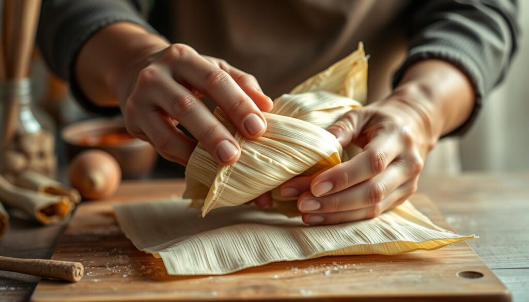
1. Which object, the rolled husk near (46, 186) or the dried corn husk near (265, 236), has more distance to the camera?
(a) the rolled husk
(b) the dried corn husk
a
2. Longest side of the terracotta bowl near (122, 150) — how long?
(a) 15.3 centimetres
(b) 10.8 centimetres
b
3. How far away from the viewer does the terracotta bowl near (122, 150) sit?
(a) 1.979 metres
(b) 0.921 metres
b
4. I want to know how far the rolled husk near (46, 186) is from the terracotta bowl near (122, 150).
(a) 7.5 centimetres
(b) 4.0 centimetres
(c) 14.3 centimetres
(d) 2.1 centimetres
c
